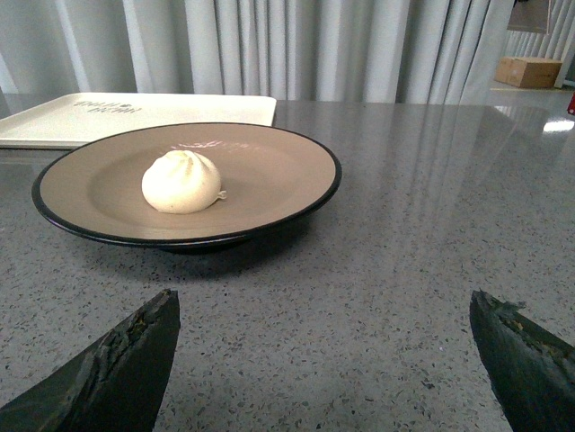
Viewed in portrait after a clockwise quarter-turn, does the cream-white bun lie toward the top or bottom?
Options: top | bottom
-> top
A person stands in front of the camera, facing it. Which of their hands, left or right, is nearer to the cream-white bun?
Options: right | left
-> right
